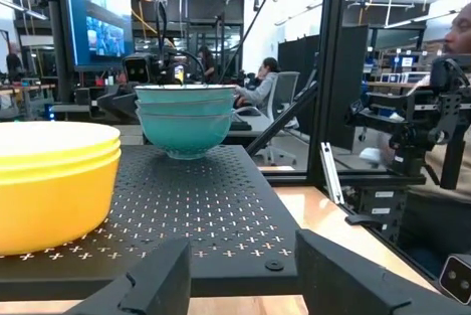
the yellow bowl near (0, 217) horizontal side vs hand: left
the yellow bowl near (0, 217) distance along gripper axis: 0.052 metres
